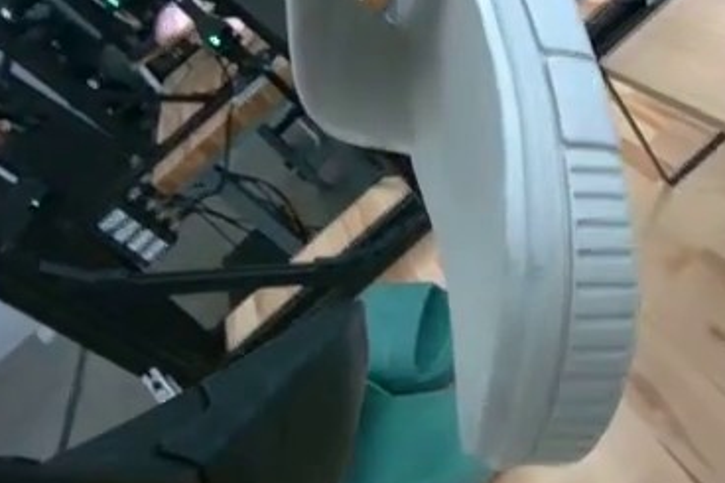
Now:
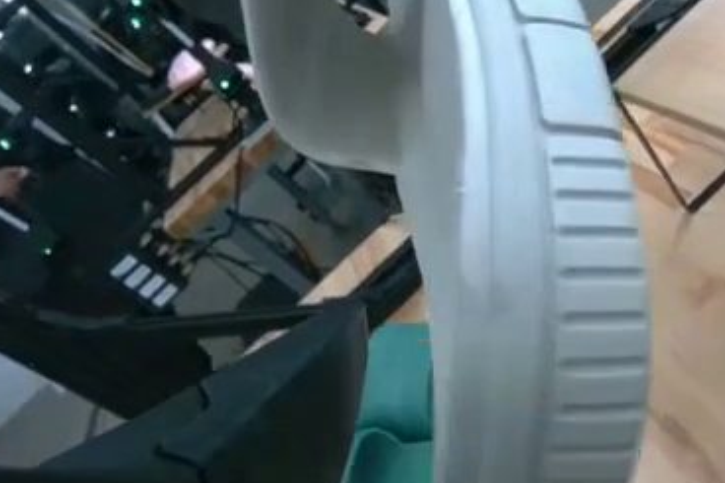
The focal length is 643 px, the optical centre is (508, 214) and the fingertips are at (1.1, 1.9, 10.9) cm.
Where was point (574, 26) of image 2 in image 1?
[586, 58]
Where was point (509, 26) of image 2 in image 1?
[534, 55]
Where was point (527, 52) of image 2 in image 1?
[549, 79]
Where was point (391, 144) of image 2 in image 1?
[406, 127]
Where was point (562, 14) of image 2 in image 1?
[576, 46]
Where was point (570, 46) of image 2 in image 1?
[583, 76]
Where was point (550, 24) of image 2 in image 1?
[567, 57]
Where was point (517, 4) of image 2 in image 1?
[539, 36]
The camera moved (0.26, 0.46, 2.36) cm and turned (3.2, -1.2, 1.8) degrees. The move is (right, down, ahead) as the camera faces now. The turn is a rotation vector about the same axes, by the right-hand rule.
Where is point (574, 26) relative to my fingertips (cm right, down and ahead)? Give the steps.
In image 1: (586, 58)
Lens distortion: small
Without the rotation = (586, 58) rotated by (-3.2, 1.2, -1.8) degrees = (594, 93)
Shift in y = 93 - 26 = 67 px
Pixels from centre = 93 - 214 = -121 px
Depth = (focal length * move down - pixels from centre * move ahead) / shift = (643 * 0.46 - (-121) * 2.36) / 67 = (295.78 - (-285.56)) / 67 = 581.34 / 67 = 8.7 cm
Right of the camera = (x - centre x) * depth / focal length = (574 - 508) * 8.7 / 643 = 0.9 cm
Down from the camera = (y - centre y) * depth / focal length = (26 - 214) * 8.7 / 643 = -2.5 cm
From the fingertips = (right, down, depth) - fingertips = (0.9, -2.5, 8.7) - (1.1, 1.9, 10.9) = (-0.2, -4.4, -2.2) cm
Would closing now pinch that exact spot? no
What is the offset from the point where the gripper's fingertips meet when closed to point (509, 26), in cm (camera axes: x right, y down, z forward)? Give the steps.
In image 1: (534, 55)
Lens distortion: small
Without the rotation = (534, 55) rotated by (-3.2, 1.2, -1.8) degrees = (543, 92)
Shift in y = 92 - 26 = 66 px
Pixels from centre = 92 - 214 = -122 px
Depth = (focal length * move down - pixels from centre * move ahead) / shift = (643 * 0.46 - (-122) * 2.36) / 66 = (295.78 - (-287.92)) / 66 = 583.7 / 66 = 8.8 cm
Right of the camera = (x - centre x) * depth / focal length = (509 - 508) * 8.8 / 643 = 0.0 cm
Down from the camera = (y - centre y) * depth / focal length = (26 - 214) * 8.8 / 643 = -2.6 cm
From the fingertips = (right, down, depth) - fingertips = (0.0, -2.6, 8.8) - (1.1, 1.9, 10.9) = (-1.1, -4.5, -2.1) cm
Would closing now pinch that exact spot? no
